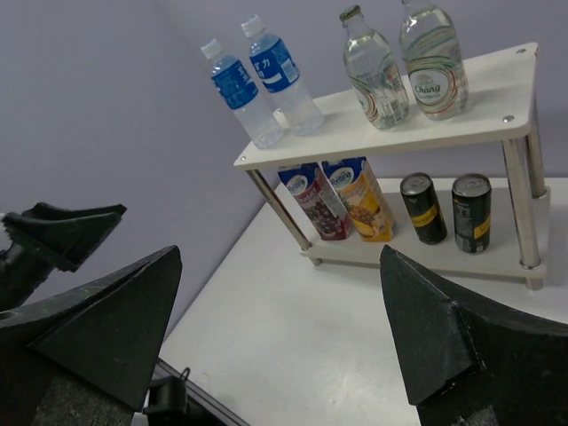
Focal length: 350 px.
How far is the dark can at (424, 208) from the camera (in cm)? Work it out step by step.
Physical span ~ 5.3 cm
Edge pixels: (409, 213), (438, 204)
Span in the image = sqrt((438 - 409)**2 + (213 - 204)**2) = 30 px
Depth = focal length * physical span / span in the image = 350 * 5.3 / 30 = 61.8 cm
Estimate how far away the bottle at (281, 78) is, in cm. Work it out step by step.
Physical span ~ 20.7 cm
Edge pixels: (249, 20), (312, 133)
Span in the image = sqrt((312 - 249)**2 + (133 - 20)**2) = 129 px
Depth = focal length * physical span / span in the image = 350 * 20.7 / 129 = 56.2 cm
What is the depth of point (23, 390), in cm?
6.6
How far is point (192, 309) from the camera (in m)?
1.017
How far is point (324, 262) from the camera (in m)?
0.883
